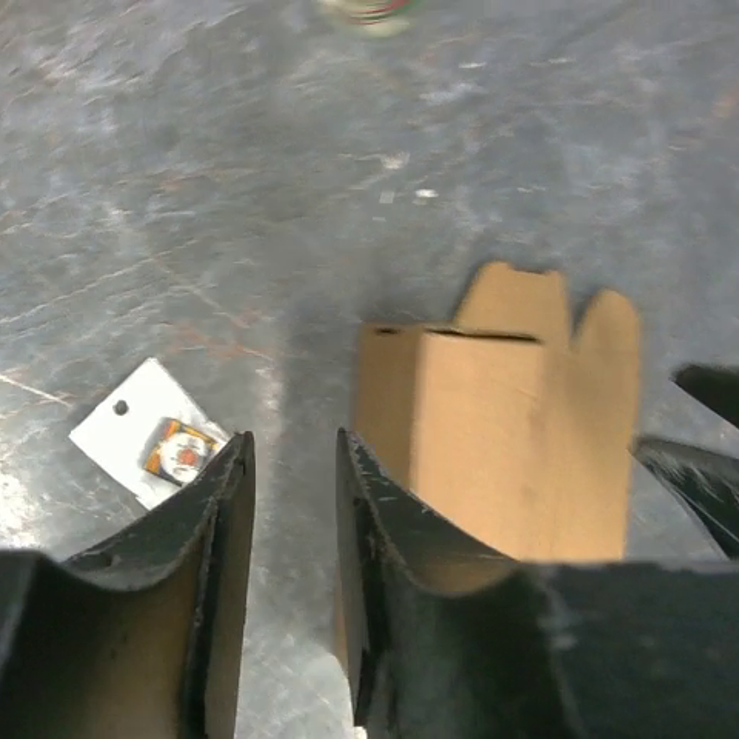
Query: Robot, how far forward along the approach axis is the small white tag from your fingertips?
[A] 24 centimetres
[B] 14 centimetres
[C] 8 centimetres
Result: [C] 8 centimetres
Query: distance left right from fingers to the small white tag?
[A] right: 7 centimetres
[B] left: 7 centimetres
Result: [B] left: 7 centimetres
